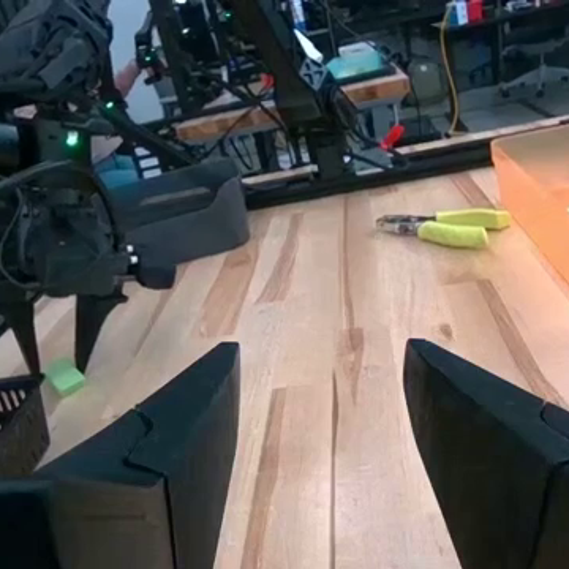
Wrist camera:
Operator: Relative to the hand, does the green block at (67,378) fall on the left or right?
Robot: Left.
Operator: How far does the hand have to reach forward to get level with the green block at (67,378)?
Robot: 27.7 centimeters.
